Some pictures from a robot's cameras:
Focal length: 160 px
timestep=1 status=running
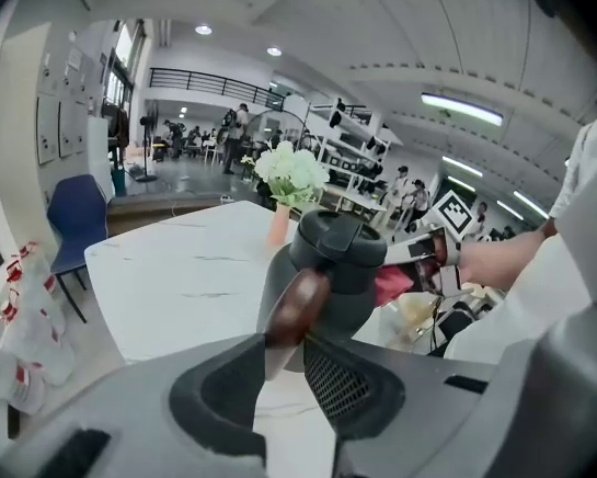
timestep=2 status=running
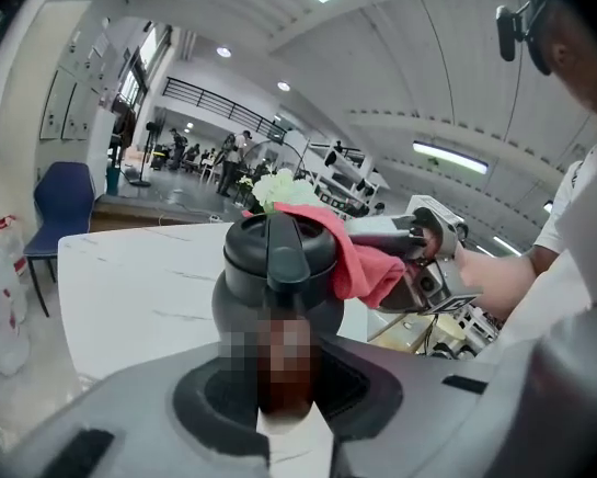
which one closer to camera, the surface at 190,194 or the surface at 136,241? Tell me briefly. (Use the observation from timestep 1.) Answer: Going with the surface at 136,241.
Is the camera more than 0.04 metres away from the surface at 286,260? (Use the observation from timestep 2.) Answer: yes
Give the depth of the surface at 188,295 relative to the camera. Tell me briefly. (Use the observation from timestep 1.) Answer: The depth is 0.270 metres.
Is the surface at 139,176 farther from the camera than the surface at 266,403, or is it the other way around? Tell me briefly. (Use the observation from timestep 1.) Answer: The surface at 139,176 is the farther one.
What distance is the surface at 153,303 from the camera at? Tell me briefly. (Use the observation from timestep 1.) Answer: The camera is 0.227 metres from the surface at 153,303.
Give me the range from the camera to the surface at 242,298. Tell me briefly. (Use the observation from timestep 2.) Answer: It's roughly 0.106 metres from the lens.
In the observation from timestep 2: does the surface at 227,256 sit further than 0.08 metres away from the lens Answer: yes
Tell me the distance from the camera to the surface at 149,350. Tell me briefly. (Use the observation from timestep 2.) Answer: Around 0.148 metres.
